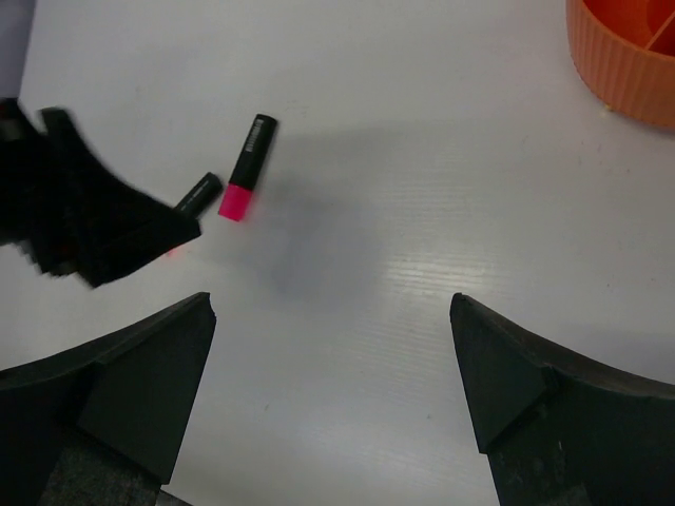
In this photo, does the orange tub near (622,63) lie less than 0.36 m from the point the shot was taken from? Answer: Yes.
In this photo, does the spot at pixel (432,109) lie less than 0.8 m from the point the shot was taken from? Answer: Yes.
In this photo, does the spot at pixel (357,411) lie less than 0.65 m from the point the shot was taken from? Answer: Yes.
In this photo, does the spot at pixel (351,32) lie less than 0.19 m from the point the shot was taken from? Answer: No.
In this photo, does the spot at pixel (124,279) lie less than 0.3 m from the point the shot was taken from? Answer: No.
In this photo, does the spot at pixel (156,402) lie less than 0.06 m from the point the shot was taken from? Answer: No.
